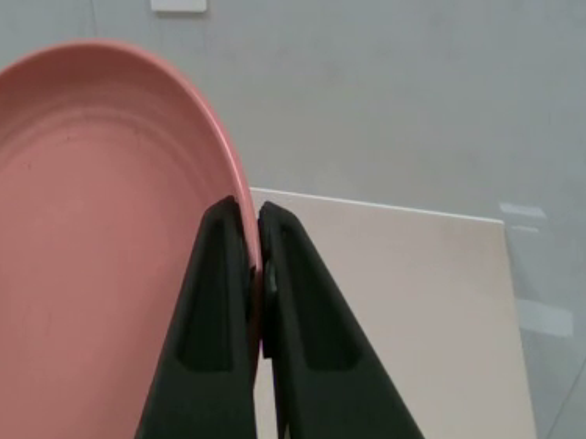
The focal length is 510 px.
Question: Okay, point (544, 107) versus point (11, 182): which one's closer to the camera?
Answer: point (11, 182)

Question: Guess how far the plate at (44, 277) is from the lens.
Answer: approx. 6.0 inches

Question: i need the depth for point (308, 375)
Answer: approx. 3.0 inches

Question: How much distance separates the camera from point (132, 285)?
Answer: approx. 5.6 inches

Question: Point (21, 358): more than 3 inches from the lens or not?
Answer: yes

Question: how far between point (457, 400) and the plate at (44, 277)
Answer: approx. 16.4 inches

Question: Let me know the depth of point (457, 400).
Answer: approx. 18.7 inches

